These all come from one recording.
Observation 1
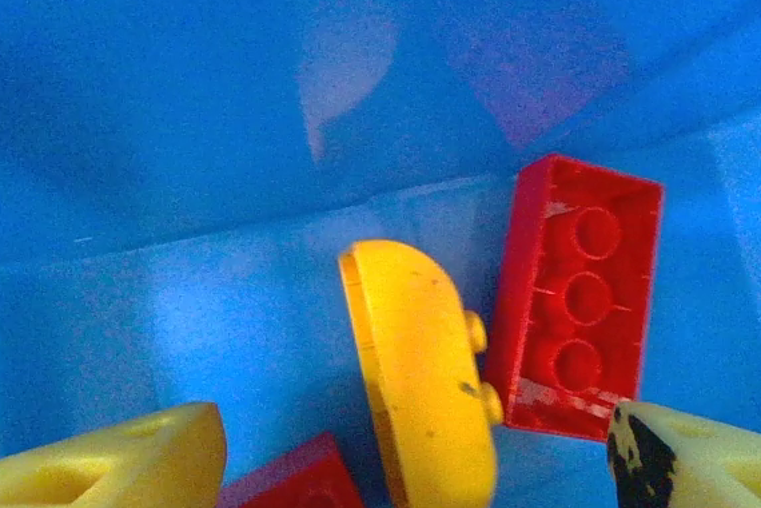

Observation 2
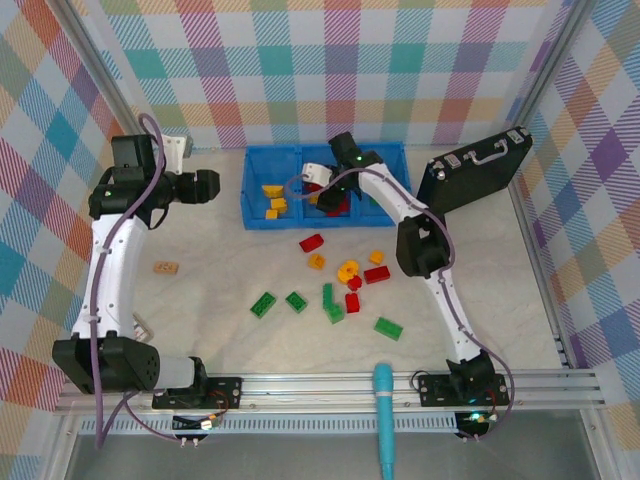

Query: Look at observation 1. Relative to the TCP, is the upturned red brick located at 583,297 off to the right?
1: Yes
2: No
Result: 1
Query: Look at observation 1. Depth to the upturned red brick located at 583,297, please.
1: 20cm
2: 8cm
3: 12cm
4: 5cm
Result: 3
